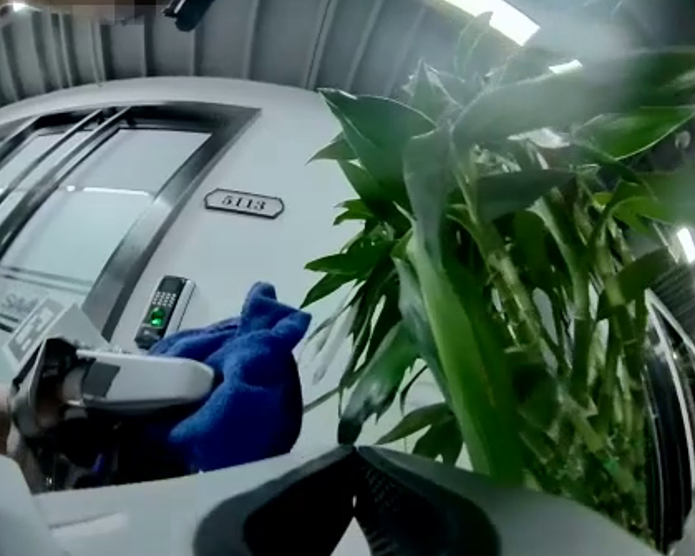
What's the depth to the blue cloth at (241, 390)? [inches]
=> approximately 4.3 in
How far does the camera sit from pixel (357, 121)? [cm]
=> approximately 19.2 cm
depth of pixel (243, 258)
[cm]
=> approximately 68.1 cm
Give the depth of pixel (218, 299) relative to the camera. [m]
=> approximately 0.587 m
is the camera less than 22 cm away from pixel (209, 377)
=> yes
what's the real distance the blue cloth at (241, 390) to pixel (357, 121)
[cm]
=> approximately 20.8 cm
